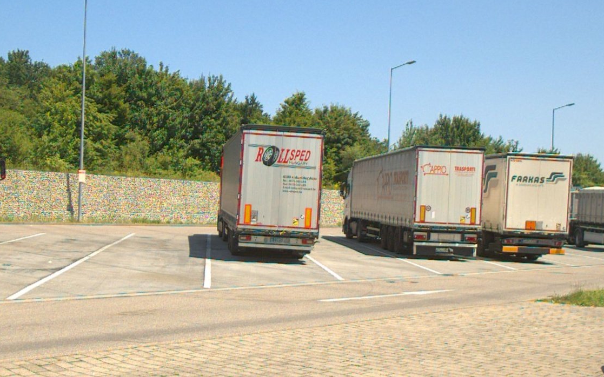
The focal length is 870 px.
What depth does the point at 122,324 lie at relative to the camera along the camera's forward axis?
1181 centimetres

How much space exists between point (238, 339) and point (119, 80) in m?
49.1

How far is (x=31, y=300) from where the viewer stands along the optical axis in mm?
15119

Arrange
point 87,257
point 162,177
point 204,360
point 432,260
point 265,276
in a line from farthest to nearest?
1. point 162,177
2. point 432,260
3. point 87,257
4. point 265,276
5. point 204,360

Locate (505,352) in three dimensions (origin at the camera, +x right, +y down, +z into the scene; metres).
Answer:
(2.20, 1.71, 9.65)

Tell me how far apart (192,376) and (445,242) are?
26105mm

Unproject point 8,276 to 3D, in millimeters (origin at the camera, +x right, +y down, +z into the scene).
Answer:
(-6471, 1843, 18789)

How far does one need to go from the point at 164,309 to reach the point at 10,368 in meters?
6.65

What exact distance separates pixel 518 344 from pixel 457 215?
22642 millimetres

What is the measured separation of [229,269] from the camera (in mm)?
23395

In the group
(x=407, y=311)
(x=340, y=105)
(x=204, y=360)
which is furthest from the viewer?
(x=340, y=105)

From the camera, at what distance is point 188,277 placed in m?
20.8

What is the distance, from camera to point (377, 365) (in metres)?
8.51

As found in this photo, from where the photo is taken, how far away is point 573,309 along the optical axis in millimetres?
14401

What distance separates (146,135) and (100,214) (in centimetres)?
891

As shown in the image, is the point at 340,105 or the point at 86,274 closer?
the point at 86,274

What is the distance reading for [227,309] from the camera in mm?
14297

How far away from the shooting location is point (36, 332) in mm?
10636

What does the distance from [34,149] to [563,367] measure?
143 feet

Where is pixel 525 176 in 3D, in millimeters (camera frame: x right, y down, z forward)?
(8442, -396, 33960)

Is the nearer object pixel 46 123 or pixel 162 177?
pixel 46 123

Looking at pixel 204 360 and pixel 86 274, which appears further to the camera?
pixel 86 274

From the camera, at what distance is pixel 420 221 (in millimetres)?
32532
